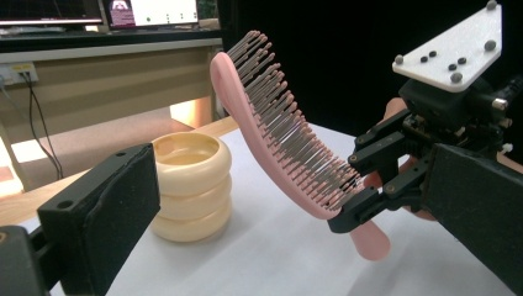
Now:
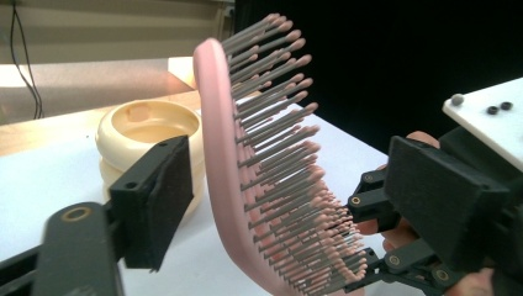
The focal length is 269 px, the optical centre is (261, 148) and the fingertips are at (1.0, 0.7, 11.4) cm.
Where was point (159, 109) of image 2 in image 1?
[182, 140]
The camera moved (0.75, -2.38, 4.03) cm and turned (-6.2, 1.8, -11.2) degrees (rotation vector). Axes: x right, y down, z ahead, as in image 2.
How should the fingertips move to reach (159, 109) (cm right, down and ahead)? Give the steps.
In image 1: (182, 140)
Lens distortion: small
Corrected for the turn = (182, 140) rotated by (6.2, -1.8, 11.2) degrees = (178, 94)
Parallax in x = 178 - 159 = 19 px
Pixels from centre = 178 - 261 = -83 px
Depth = (focal length × move right - pixels from centre × move ahead) / parallax = (269 × 0.75 - (-83) × 4.03) / 19 = (201.75 - (-334.49)) / 19 = 536.24 / 19 = 28.2 cm
Right of the camera = (x - centre x) × depth / focal length = (159 - 261) × 28.2 / 269 = -10.7 cm
Down from the camera = (y - centre y) × depth / focal length = (109 - 148) × 28.2 / 269 = -4.1 cm
Offset = (right, down, depth) - fingertips = (-10.7, -4.1, 28.2) - (1.0, 0.7, 11.4) = (-11.7, -4.8, 16.8) cm
If I closed now, would that point be between the fingertips? no
